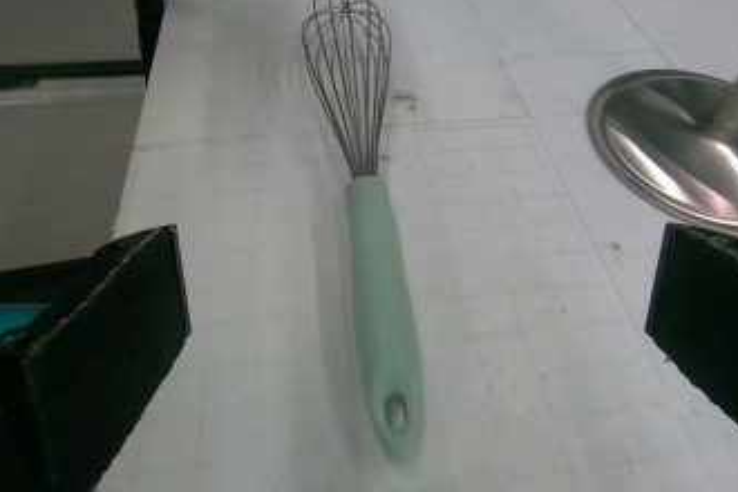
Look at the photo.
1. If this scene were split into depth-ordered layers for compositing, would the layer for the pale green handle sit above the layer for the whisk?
yes
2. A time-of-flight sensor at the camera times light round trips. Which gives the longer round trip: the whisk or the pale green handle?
the whisk
